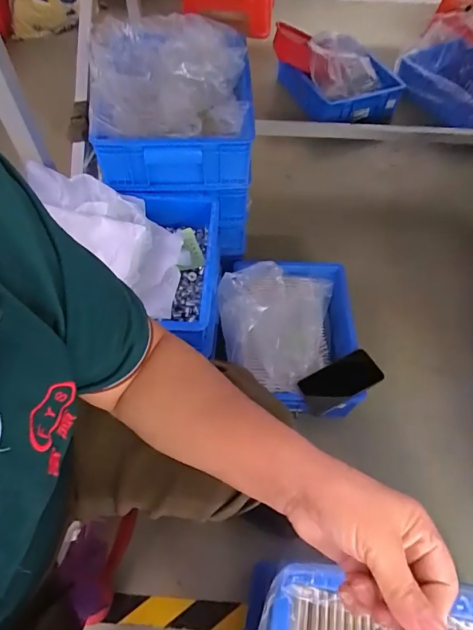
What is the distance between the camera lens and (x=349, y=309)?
3.054 ft

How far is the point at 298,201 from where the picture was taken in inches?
49.19

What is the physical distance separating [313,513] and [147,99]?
2.546ft

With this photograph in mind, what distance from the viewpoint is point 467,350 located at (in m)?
1.102

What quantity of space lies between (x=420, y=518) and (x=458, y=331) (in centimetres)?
98.7

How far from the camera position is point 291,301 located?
881 mm

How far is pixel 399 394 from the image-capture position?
870mm

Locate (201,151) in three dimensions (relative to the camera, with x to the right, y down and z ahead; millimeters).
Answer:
(-63, -293, 707)

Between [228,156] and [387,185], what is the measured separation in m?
0.851

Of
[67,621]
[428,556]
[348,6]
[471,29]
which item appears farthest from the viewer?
[348,6]

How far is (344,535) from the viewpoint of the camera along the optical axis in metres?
0.269

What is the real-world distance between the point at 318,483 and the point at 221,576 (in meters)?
0.580

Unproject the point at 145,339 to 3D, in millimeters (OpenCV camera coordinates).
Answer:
(-81, 22, 353)

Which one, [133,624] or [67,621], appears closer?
[67,621]

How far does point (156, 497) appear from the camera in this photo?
0.421 metres

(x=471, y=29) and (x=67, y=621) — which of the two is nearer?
(x=67, y=621)

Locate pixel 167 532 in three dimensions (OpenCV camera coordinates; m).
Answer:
(-0.134, 0.421, 0.776)

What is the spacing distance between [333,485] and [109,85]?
77.6 centimetres

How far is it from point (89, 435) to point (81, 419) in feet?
0.065

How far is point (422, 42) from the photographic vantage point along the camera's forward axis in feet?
5.018

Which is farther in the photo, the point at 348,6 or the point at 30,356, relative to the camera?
the point at 348,6

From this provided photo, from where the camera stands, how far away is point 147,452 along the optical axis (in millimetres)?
405

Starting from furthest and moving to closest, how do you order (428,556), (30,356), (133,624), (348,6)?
(348,6) → (133,624) → (428,556) → (30,356)
